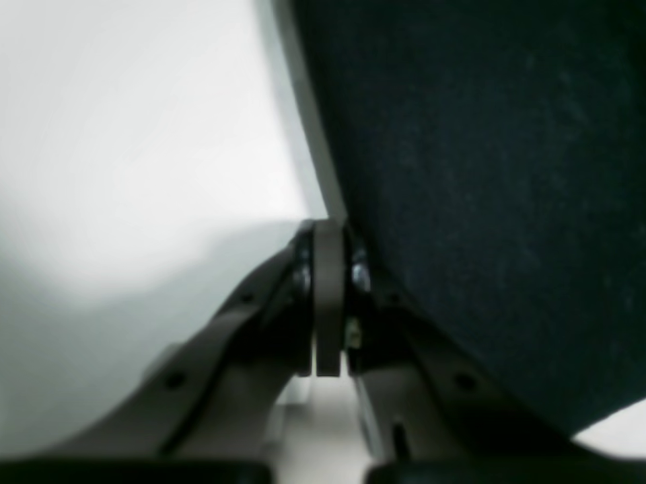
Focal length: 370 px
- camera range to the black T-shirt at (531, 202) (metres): 0.134
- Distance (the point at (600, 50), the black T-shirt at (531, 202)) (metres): 0.061
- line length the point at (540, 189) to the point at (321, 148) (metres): 0.082
